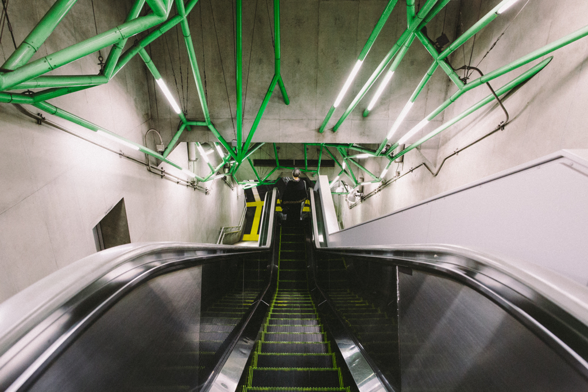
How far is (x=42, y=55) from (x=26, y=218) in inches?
88.9

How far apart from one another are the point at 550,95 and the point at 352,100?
4.04 m

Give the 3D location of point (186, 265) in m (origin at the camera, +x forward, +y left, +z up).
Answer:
(1.48, 0.65, -0.42)

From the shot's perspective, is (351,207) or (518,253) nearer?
(518,253)

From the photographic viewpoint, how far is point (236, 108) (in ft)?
21.9

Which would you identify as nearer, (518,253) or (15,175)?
(518,253)

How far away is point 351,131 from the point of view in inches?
274

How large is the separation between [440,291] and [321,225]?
6.43 m

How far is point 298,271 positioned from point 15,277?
5.45 meters

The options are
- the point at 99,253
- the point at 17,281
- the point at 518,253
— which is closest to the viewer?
the point at 99,253

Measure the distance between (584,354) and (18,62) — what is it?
150 inches

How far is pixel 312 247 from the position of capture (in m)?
6.92

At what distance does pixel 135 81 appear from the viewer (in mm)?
5680

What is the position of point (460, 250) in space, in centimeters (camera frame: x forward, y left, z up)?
(100, -69, -22)

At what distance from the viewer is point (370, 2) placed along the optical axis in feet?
20.3

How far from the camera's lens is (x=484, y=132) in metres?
4.61

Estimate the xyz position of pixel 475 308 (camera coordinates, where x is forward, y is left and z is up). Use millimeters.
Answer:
(888, -664, -412)

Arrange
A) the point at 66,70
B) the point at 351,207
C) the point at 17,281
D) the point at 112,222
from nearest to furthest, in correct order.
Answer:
the point at 17,281 → the point at 66,70 → the point at 112,222 → the point at 351,207

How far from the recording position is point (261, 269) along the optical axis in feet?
17.5

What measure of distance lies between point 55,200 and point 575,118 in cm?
687

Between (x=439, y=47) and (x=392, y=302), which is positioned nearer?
(x=392, y=302)

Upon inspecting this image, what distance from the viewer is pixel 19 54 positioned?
2178 millimetres

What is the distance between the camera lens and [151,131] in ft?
20.7
